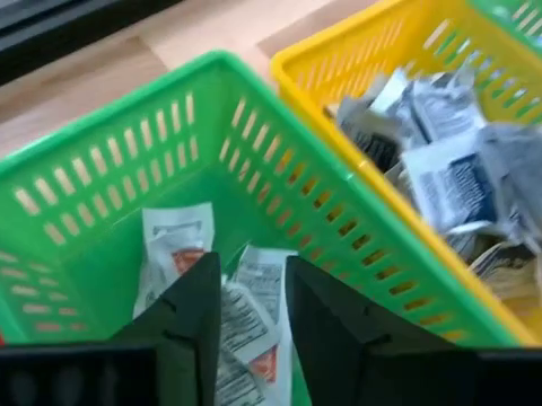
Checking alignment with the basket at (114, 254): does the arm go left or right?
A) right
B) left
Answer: B
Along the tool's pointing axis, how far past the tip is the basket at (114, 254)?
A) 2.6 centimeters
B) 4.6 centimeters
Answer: B
